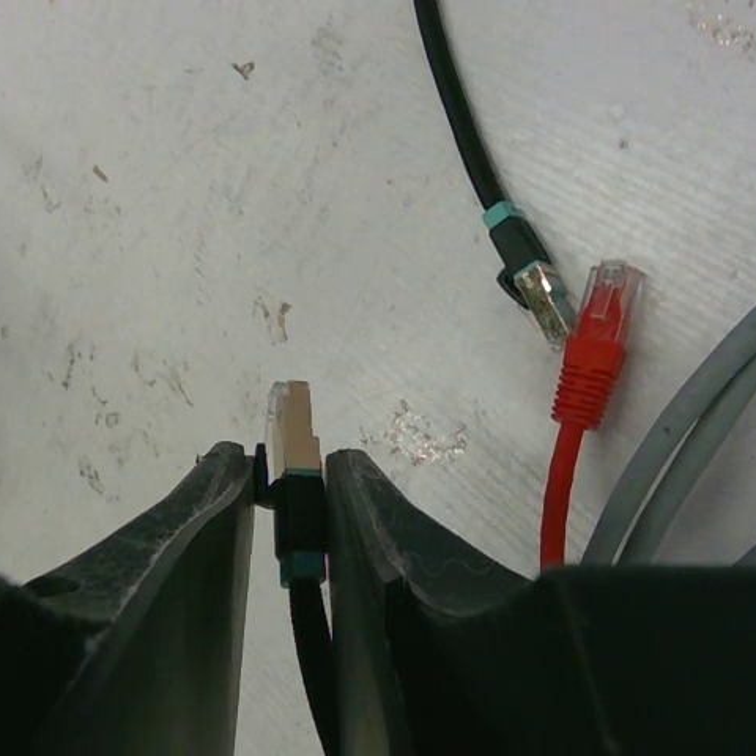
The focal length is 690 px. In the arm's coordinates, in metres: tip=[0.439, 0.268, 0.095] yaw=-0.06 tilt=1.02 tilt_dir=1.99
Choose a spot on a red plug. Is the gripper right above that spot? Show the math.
Red plug: at (597, 345)
Spot straight below the gripper: (288, 460)
Gap right in the picture ≈ 0.048 m
Gap up in the picture ≈ 0.026 m
Picture right, in the arm's axes = (cos(yaw), sin(yaw)) = (cos(-0.06), sin(-0.06)) = (0.998, -0.060)
Picture up, in the arm's axes = (-sin(yaw), cos(yaw)) = (0.060, 0.998)
Move = gap right × picture right + gap up × picture up = 0.048 × (0.998, -0.060) + 0.026 × (0.060, 0.998) = (0.049, 0.023) m
Goal = tip + move = (0.439, 0.268) + (0.049, 0.023) = (0.488, 0.291) m
Distance to move = √(0.049² + 0.023²) = 0.054 m
Lined up (within 0.02 m)? 0.054 ≥ 0.02, so no
